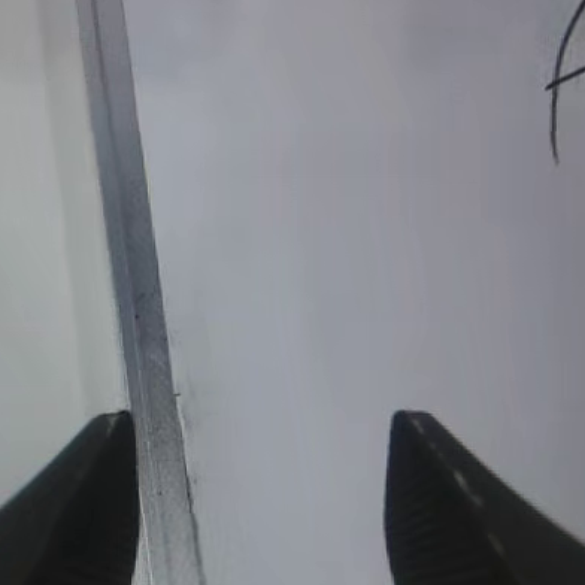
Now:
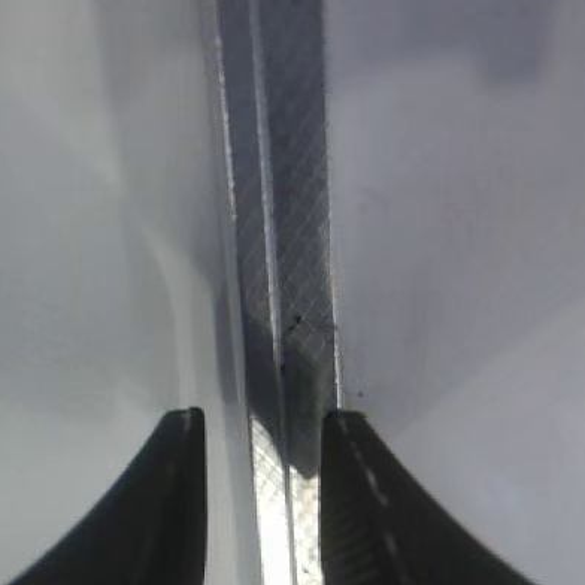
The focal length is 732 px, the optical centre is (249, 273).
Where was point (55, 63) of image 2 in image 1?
[40, 196]
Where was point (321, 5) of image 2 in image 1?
[145, 166]
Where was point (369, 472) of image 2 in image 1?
on the gripper
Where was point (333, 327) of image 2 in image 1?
[161, 303]
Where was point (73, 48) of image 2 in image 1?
[47, 190]
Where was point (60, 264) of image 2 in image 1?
[38, 281]
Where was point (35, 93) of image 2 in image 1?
[31, 208]
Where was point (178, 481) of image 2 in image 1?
on the gripper
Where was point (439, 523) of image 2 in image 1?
on the gripper
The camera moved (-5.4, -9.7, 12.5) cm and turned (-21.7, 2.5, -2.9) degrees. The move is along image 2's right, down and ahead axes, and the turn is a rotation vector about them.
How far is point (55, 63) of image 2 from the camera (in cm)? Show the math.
Same point in image 1: (40, 196)
Lens distortion: small
With the camera's turn undone = (40, 196) rotated by (21.7, -2.5, 2.9) degrees = (-12, -129)
Disparity in y = -129 − 63 = -192 px
Pixels from centre = -129 − 273 = -402 px
Depth = (focal length × move down − pixels from centre × move ahead) ÷ disparity = (732 × (-9.7) − (-402) × 12.5) ÷ (-192) = (-7100.4 − (-5025)) ÷ (-192) = -2075.4 ÷ (-192) = 10.8 cm
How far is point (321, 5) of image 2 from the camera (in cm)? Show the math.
Same point in image 1: (145, 166)
Lens distortion: small
With the camera's turn undone = (145, 166) rotated by (21.7, -2.5, 2.9) degrees = (108, -159)
Disparity in x = 108 − 321 = -213 px
Pixels from centre = 108 − 249 = -141 px
Depth = (focal length × move right − pixels from centre × move ahead) ÷ disparity = (732 × (-5.4) − (-141) × 12.5) ÷ (-213) = (-3952.8 − (-1762.5)) ÷ (-213) = -2190.3 ÷ (-213) = 10.3 cm
